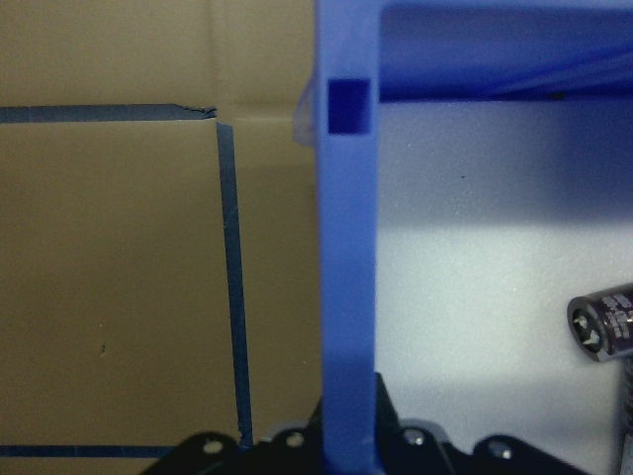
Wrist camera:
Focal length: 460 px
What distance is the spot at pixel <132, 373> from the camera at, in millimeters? Looking through the camera, the spot at pixel <132, 373> is about 318mm away.
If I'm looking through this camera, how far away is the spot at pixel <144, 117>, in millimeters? The range from the camera to the spot at pixel <144, 117> is 285mm.
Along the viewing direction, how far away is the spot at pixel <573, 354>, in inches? The spot at pixel <573, 354> is at a depth of 11.1in.
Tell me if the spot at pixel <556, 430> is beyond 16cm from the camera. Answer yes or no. Yes
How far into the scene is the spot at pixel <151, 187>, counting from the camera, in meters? The camera is separated from the spot at pixel <151, 187> by 0.290m.
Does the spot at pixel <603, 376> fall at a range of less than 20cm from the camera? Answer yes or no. No
